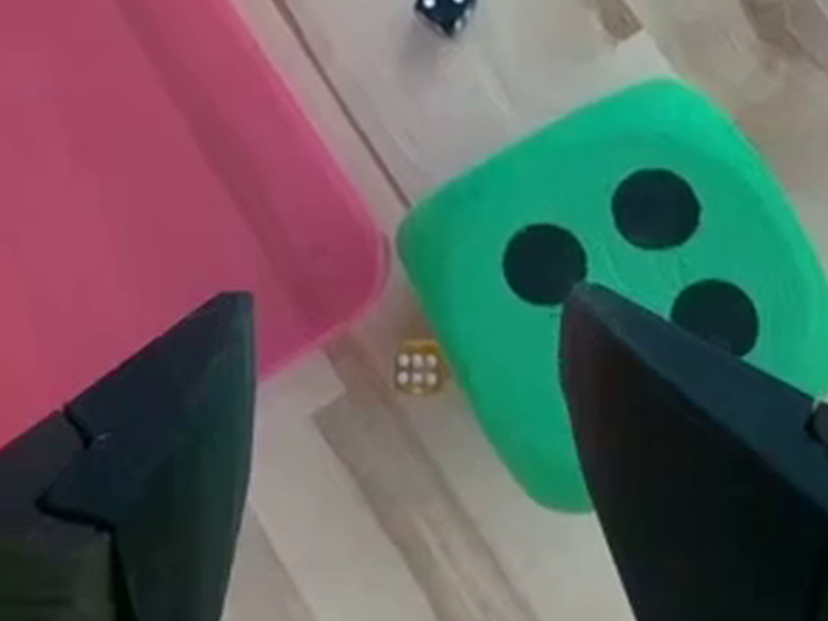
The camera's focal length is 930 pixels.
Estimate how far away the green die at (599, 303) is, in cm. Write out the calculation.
True size: about 7.6 cm
Opposite edges: (459, 373), (790, 208)
Apparent size = sqrt((790 - 459)^2 + (373 - 208)^2) = 370 px
Distance = focal length * true size / apparent size = 930 * 7.6 / 370 = 19.1 cm
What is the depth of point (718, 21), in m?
0.269
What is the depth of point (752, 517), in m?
0.066
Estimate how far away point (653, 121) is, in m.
0.196
